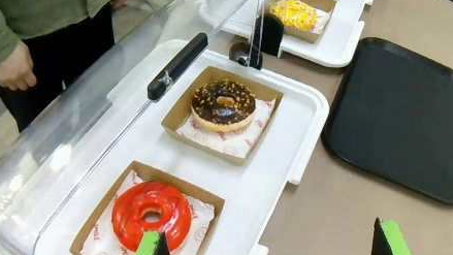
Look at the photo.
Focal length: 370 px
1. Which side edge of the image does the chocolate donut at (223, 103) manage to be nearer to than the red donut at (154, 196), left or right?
right
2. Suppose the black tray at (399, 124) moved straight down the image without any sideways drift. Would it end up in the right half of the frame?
yes
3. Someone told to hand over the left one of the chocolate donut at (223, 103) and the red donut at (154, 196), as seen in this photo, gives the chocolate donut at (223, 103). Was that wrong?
yes
